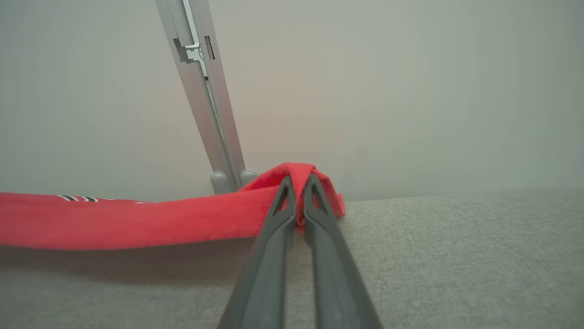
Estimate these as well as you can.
the plain wall located at (410, 91) distance to camera: 39.7 cm
depth at the spot at (160, 54): 37.6 cm
the spot at (527, 30) z distance from camera: 33.8 cm
